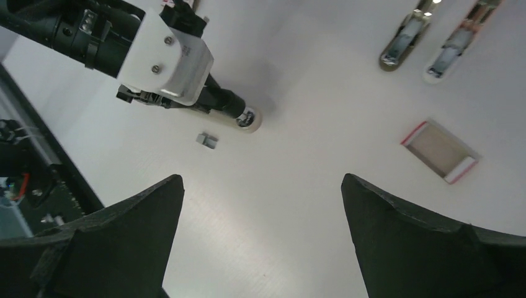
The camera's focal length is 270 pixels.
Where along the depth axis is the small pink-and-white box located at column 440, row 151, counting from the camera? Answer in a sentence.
Relative to the camera, the small pink-and-white box located at column 440, row 151 sits at a depth of 30.0 cm.
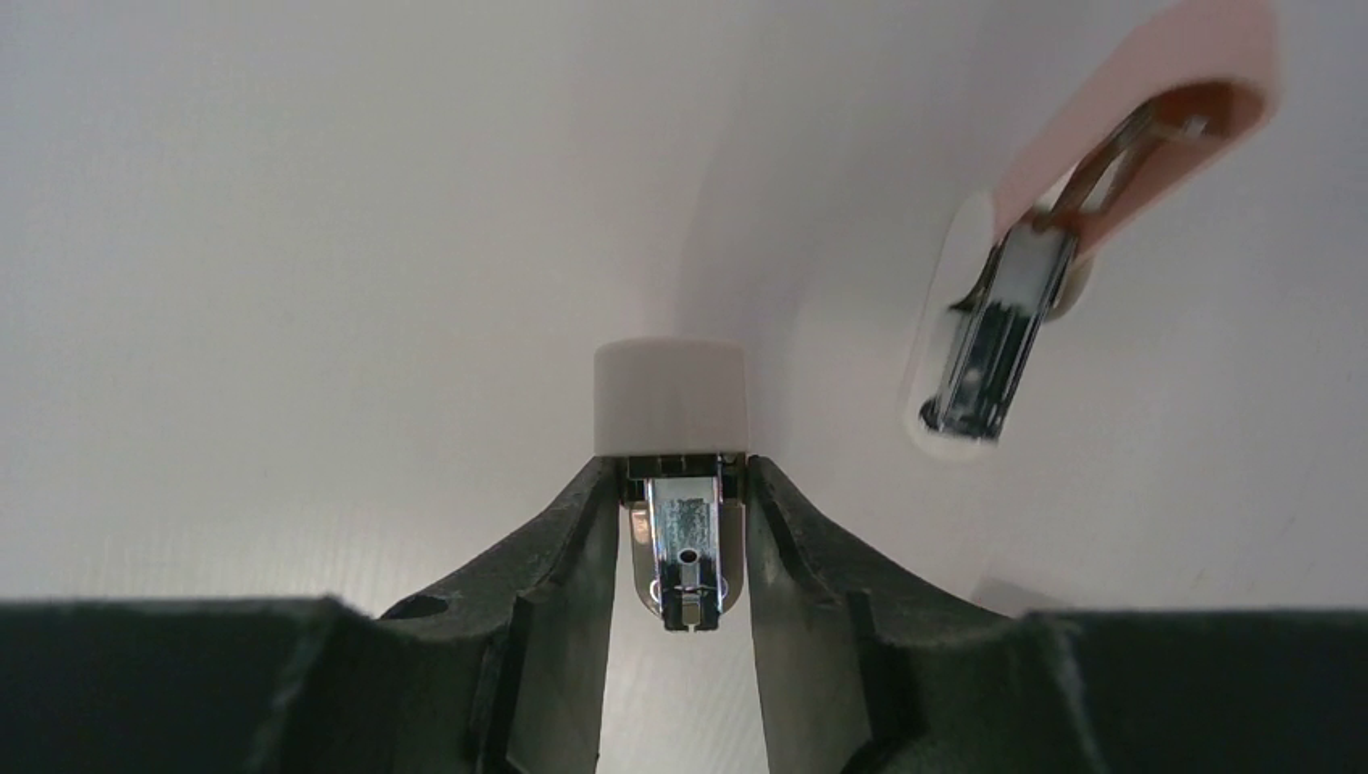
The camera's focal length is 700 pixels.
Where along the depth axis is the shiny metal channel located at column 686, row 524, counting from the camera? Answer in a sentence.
Relative to the camera, the shiny metal channel located at column 686, row 524 sits at a depth of 14.6 cm.
